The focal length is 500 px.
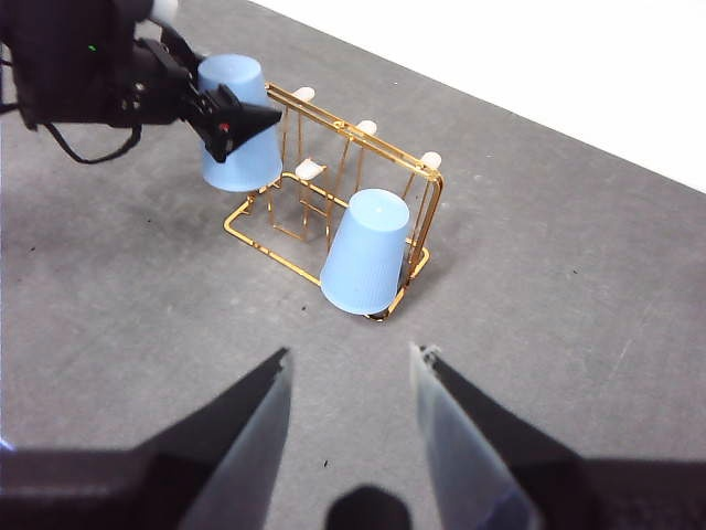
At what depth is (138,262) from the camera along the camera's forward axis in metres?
0.546

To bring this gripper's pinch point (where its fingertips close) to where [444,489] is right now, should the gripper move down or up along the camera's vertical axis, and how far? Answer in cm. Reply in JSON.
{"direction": "down", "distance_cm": 2.2}

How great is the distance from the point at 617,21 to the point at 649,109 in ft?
0.457

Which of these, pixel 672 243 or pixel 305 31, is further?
pixel 305 31

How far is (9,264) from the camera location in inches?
20.49

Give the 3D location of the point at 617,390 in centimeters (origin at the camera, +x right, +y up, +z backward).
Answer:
(27.3, -13.6, -53.4)

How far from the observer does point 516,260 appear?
0.629 meters

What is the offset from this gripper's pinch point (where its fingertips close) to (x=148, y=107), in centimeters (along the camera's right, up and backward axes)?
(-16.7, 14.8, -25.8)

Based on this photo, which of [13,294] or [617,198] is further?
[617,198]

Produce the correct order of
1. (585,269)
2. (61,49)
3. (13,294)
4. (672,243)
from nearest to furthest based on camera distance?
(61,49)
(13,294)
(585,269)
(672,243)

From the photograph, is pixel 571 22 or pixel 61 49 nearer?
pixel 61 49

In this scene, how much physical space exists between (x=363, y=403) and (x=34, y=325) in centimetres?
32.8

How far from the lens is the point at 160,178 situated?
0.626 m

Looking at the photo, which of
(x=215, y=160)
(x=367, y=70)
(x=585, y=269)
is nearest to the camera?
(x=215, y=160)

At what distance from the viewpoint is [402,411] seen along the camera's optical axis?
489mm

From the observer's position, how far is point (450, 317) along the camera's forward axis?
563mm

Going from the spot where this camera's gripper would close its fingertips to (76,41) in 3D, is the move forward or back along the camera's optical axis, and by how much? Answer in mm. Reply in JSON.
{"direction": "forward", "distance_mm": 202}

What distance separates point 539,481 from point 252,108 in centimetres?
41.6

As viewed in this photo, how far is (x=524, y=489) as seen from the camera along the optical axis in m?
0.071

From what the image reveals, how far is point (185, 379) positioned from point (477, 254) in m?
0.368

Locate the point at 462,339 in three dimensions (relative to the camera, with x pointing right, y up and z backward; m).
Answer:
(0.111, -0.084, -0.547)

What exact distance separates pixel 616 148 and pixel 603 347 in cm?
38.2

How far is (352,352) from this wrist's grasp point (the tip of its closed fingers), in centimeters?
39.1

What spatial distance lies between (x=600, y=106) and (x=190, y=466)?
0.842 metres

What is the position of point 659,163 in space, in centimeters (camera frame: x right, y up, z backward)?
(46.3, 15.5, -77.9)

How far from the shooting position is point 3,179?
588 mm

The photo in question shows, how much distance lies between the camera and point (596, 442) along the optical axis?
0.496m
